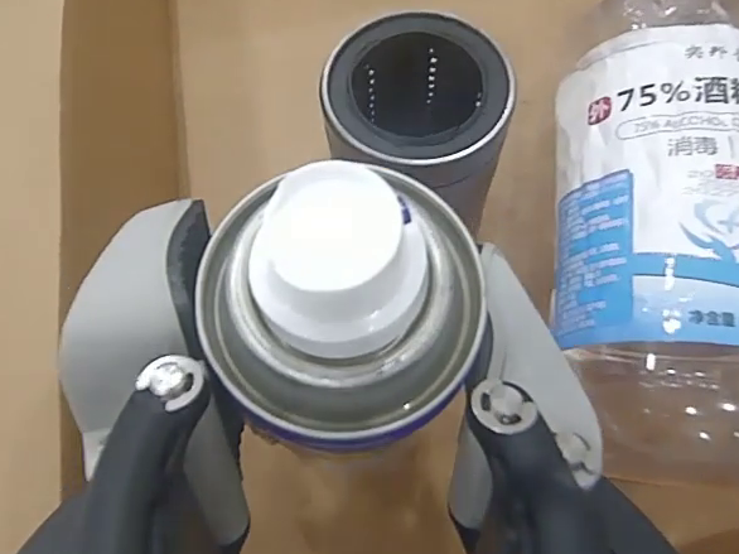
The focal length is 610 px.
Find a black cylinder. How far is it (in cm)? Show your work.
Pixel: (415, 105)
Edges: (333, 53), (500, 143)
Span in the image = sqrt((500 - 333)^2 + (143 - 53)^2) = 190 px
Real span: about 5.1 cm
Distance from the camera = focal length * real span / span in the image = 610 * 5.1 / 190 = 16.4 cm
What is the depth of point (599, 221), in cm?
15.5
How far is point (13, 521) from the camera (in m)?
0.129
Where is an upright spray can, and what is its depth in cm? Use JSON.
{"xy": [328, 251], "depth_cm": 8.7}
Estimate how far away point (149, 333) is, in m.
0.103
